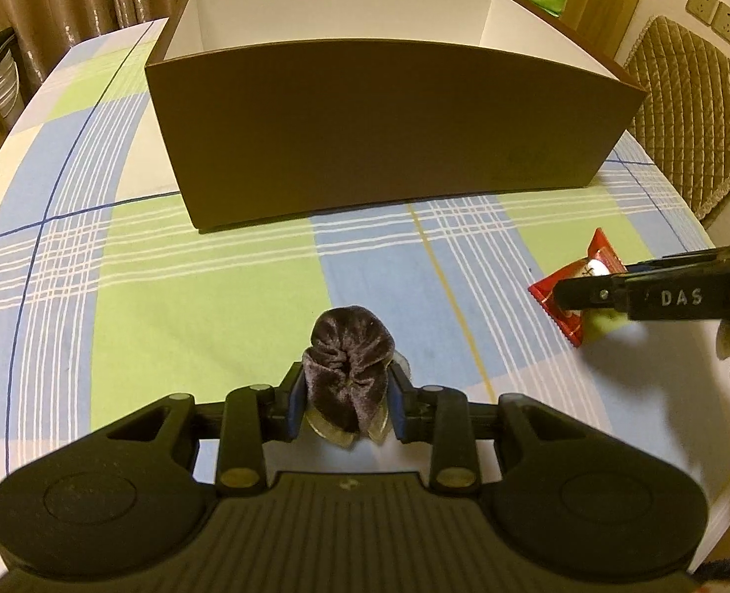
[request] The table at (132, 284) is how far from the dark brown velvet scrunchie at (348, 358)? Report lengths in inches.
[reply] 5.9
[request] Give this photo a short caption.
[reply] Gripper around a dark velvet scrunchie
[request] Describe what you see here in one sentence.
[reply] A black two-fingered gripper is around a dark velvety scrunchie on a checked tablecloth, with an open brown box behind it and another black tool by a small red packet at the right.
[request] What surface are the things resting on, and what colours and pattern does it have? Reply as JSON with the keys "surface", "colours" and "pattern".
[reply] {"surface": "table covered with a cloth", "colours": ["blue", "green", "white"], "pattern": "checked"}
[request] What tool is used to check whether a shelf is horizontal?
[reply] A spirit level
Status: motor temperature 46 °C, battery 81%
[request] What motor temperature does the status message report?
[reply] The motor temperature is reported as 46 °C.
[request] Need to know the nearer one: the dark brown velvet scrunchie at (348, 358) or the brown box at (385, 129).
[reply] dark brown velvet scrunchie
